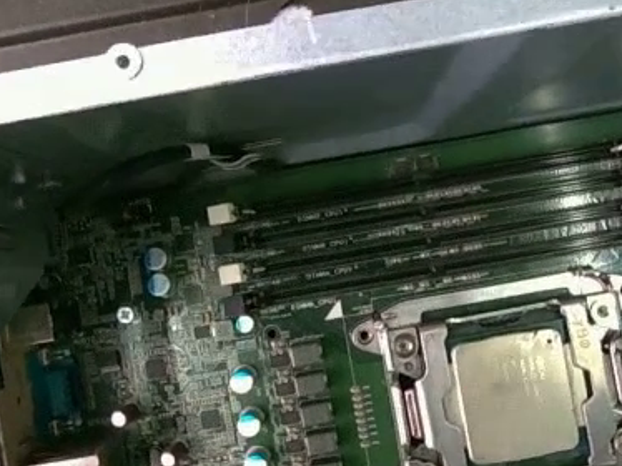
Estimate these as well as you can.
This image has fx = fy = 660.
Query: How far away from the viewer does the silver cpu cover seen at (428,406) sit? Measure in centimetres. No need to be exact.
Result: 22 cm.
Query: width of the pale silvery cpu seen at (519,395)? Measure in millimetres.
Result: 49 mm.
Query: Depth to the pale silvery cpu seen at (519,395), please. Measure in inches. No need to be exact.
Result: 9 in.
